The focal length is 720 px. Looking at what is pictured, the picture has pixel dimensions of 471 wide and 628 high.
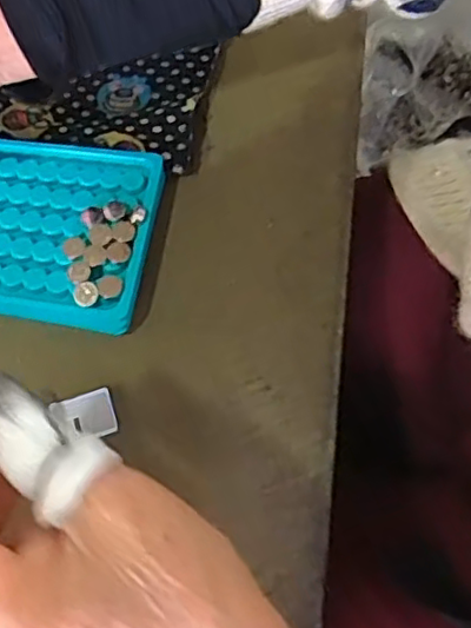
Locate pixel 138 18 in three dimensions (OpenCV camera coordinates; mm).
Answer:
(-44, -136, 316)

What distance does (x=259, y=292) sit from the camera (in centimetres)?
35.7

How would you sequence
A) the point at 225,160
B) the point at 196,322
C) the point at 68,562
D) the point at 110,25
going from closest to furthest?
1. the point at 68,562
2. the point at 110,25
3. the point at 196,322
4. the point at 225,160

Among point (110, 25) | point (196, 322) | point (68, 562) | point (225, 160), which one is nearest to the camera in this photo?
point (68, 562)

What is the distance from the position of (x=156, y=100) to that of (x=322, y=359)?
17.2 centimetres

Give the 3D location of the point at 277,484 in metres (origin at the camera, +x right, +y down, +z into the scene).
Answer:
(0.015, 0.067, 0.319)

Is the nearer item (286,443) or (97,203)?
(286,443)

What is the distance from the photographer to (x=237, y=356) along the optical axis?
13.52 inches

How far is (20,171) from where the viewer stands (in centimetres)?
36.9

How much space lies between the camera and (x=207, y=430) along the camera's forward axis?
12.92 inches

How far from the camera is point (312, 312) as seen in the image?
353mm

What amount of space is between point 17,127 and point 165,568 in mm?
271

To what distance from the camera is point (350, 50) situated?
42.2 cm

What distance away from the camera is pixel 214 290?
1.169 ft

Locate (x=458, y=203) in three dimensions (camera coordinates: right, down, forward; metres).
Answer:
(0.126, -0.066, 0.436)

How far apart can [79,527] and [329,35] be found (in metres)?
0.32

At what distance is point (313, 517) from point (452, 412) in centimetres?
14.0

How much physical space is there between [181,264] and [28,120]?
0.13 metres

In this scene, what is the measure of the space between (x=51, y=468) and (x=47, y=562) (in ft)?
0.09

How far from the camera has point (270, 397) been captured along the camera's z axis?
336 mm

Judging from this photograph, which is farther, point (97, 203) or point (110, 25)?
point (97, 203)

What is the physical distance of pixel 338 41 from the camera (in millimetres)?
422
